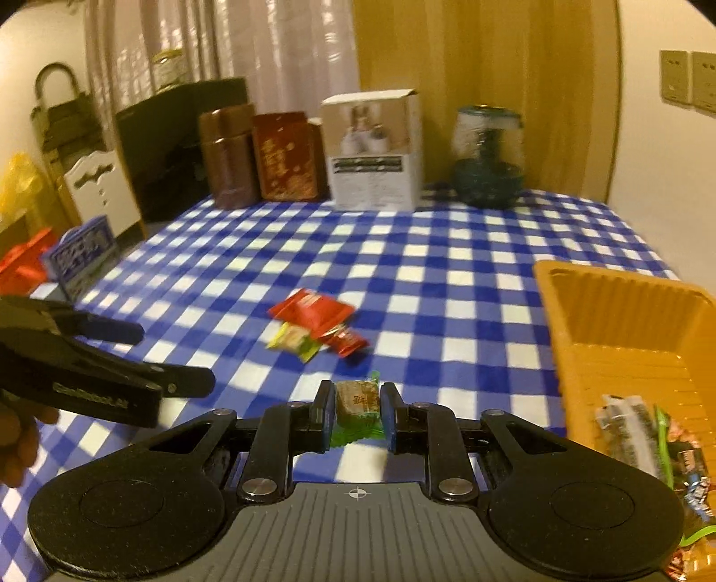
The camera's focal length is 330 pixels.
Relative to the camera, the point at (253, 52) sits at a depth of 115.5 cm.
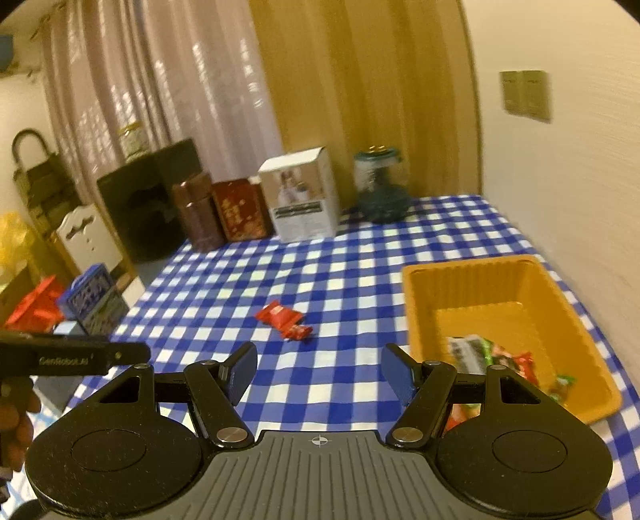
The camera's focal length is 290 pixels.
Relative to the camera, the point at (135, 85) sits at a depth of 125.0 cm.
